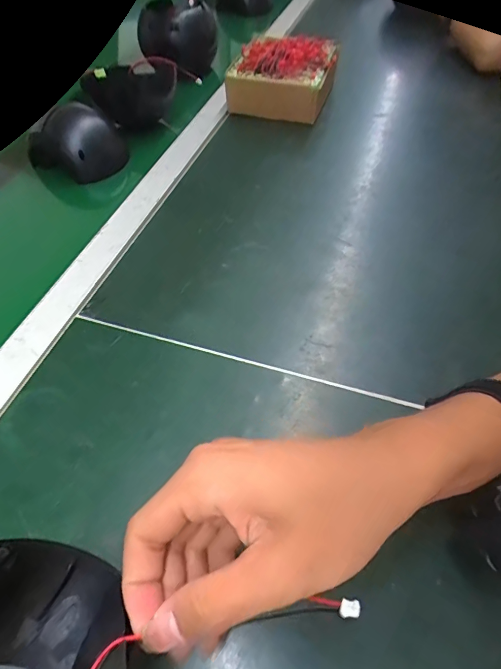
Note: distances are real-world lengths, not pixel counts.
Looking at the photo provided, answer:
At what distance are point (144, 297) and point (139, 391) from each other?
110 mm

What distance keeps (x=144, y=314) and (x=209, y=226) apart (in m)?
0.14

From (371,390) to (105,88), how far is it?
562 millimetres

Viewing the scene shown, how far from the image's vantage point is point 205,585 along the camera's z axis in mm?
168

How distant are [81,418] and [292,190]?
1.128 feet

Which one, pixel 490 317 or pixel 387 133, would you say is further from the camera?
pixel 387 133

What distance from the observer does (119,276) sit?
1.356 feet

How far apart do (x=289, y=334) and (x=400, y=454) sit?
18.8 cm

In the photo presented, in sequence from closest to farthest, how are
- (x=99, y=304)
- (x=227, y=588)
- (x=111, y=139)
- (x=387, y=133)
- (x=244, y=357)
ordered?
(x=227, y=588) < (x=244, y=357) < (x=99, y=304) < (x=111, y=139) < (x=387, y=133)

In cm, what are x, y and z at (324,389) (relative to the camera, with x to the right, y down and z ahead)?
(6.0, 4.5, 33.0)

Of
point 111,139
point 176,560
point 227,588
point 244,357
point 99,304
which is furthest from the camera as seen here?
point 111,139

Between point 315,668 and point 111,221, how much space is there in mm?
444

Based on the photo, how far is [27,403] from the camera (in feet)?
1.06

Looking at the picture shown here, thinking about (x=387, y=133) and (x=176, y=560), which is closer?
(x=176, y=560)

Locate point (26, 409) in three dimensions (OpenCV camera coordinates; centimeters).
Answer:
(-17.6, 5.9, 31.9)

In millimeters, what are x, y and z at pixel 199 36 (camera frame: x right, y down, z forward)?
(-86, -497, 679)

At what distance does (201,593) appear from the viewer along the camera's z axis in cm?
16.7

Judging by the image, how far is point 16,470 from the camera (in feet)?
0.97

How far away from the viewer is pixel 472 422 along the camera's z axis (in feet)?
0.70

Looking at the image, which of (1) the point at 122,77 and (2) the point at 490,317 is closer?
(2) the point at 490,317

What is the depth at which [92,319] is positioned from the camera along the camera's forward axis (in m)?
0.38

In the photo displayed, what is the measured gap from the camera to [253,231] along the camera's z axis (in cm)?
45.0

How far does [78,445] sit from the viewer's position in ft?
0.99
